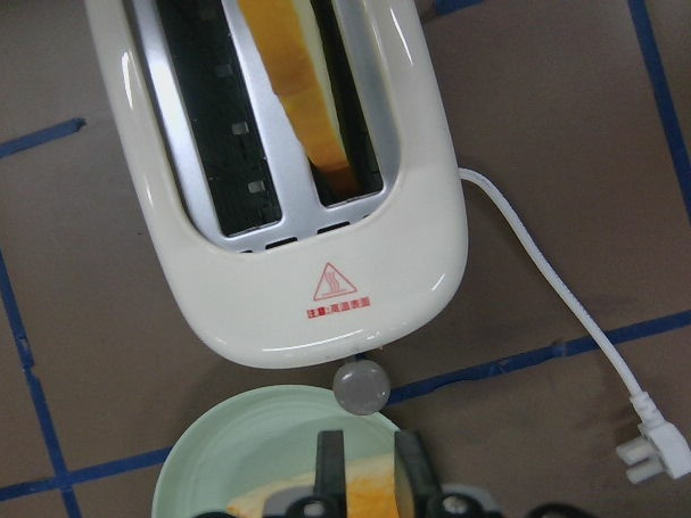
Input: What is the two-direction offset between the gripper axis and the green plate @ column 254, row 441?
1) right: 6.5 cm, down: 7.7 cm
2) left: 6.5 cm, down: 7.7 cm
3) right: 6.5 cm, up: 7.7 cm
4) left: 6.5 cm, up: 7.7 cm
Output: 2
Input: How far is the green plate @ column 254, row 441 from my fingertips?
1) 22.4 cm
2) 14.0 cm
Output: 1
